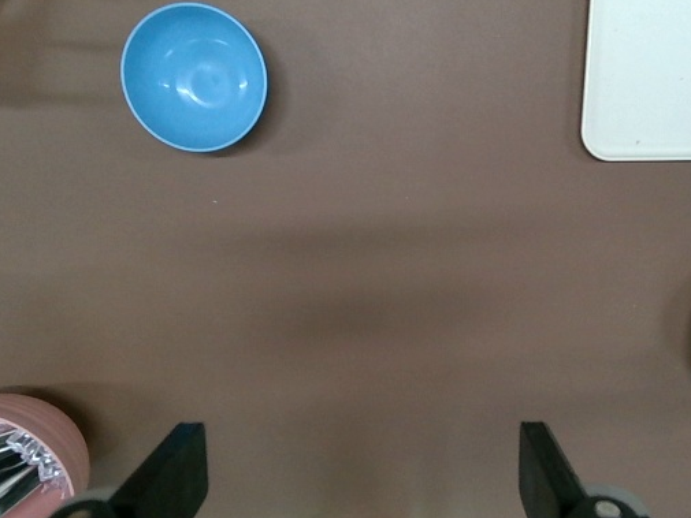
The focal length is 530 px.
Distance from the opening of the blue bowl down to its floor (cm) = 4.0
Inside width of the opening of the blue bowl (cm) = 12.3
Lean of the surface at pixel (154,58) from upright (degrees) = 42
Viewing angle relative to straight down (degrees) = 17
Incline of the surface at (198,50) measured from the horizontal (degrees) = 21
